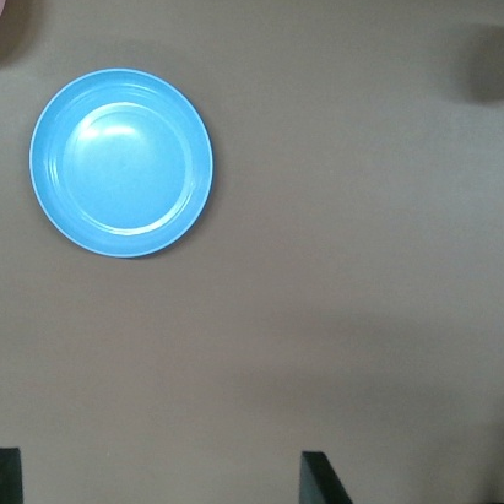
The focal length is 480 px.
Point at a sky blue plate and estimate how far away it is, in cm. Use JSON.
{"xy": [122, 163], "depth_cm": 53.3}
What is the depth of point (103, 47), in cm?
51.1
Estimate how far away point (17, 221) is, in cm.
55.4
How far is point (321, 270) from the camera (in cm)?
56.0
